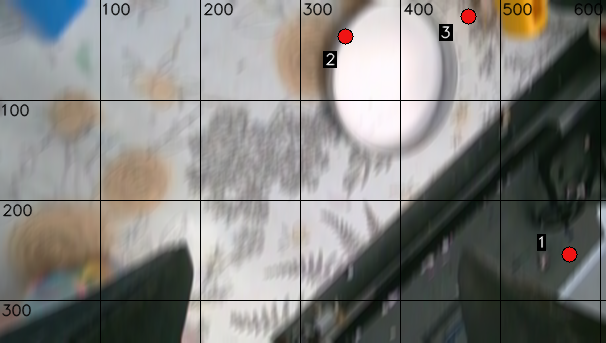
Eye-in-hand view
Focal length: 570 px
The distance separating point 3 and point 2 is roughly 3.8 inches.
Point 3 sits 13.2 inches from the camera.
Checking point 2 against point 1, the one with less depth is point 2.
